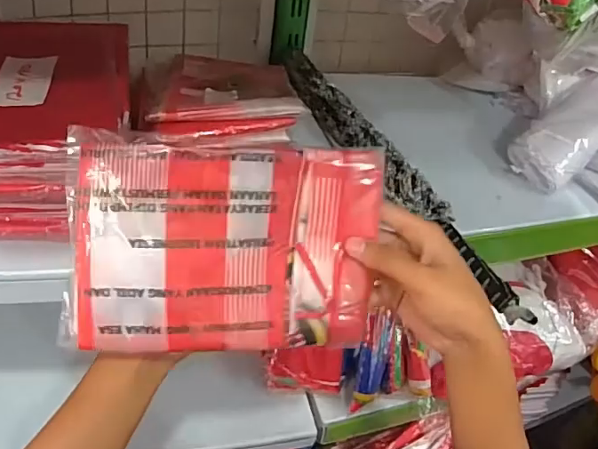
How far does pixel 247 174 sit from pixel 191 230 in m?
0.051

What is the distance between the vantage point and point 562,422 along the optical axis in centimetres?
133.8

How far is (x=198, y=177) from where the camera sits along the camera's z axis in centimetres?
34.1

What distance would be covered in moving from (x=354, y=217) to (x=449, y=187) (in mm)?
251

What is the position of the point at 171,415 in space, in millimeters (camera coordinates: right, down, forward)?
(-166, 267, 711)

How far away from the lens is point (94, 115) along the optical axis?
434 mm

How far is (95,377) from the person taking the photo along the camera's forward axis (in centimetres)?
35.2

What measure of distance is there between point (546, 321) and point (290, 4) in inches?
23.35

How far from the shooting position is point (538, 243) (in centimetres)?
59.6

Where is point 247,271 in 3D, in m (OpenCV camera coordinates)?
(-0.034, 0.031, 0.363)

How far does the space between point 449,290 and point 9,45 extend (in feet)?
1.593

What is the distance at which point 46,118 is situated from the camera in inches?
16.38

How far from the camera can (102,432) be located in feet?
1.119

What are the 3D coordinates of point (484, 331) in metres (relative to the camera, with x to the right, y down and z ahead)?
(0.128, 0.074, 0.354)

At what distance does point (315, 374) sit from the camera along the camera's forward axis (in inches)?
28.99

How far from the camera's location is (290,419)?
731 millimetres
